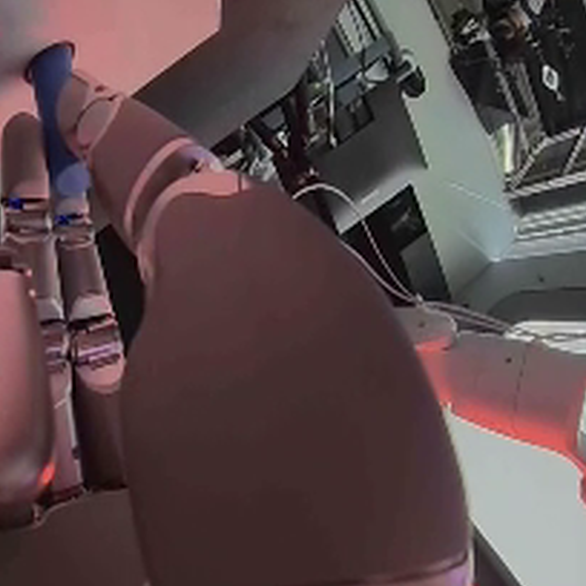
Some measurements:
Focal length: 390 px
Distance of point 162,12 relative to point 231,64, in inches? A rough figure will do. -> Around 6 in
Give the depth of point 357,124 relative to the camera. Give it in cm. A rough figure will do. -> Around 155 cm
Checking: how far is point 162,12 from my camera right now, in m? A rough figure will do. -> Around 0.15 m
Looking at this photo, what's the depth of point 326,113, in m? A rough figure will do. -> Around 1.51 m
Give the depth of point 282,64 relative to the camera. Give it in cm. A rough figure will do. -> Around 44 cm
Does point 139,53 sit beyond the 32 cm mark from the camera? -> Nope
